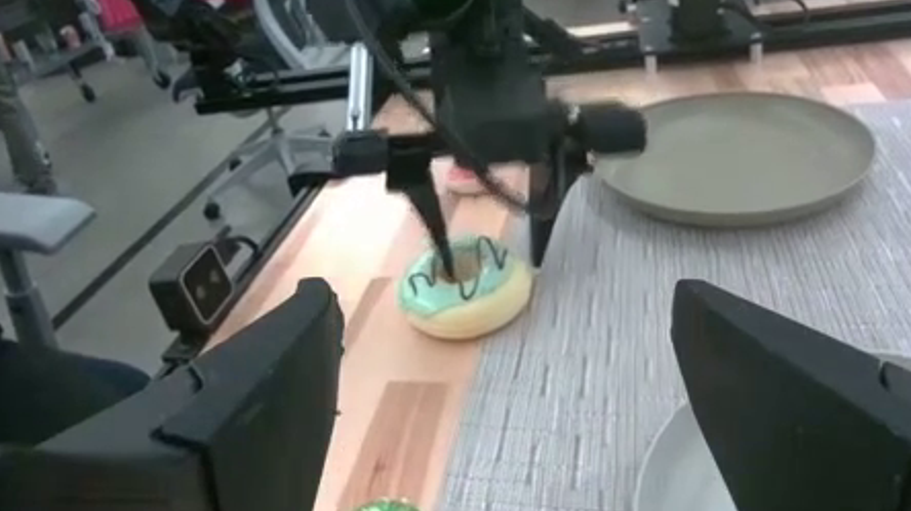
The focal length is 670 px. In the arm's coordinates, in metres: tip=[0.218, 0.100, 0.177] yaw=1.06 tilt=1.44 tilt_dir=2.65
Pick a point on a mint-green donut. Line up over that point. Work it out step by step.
Mint-green donut: at (468, 290)
Going straight down, the gripper lands: below the picture
Error right in the picture ≈ -0.022 m
Error up in the picture ≈ 0.236 m
Picture right, in the arm's axes = (cos(yaw), sin(yaw)) = (cos(1.06), sin(1.06)) = (0.489, 0.872)
Picture up, in the arm's axes = (-sin(yaw), cos(yaw)) = (-0.872, 0.489)
Move = error right · picture right + error up · picture up = -0.022 · (0.489, 0.872) + 0.236 · (-0.872, 0.489) = (-0.217, 0.096) m
Goal = tip + move = (0.218, 0.100) + (-0.217, 0.096) = (0.001, 0.196) m
Distance to move = √((-0.217)² + 0.096²) = 0.237 m
Lined up to begin with (within 0.02 m)? 0.237 ≥ 0.02, so no
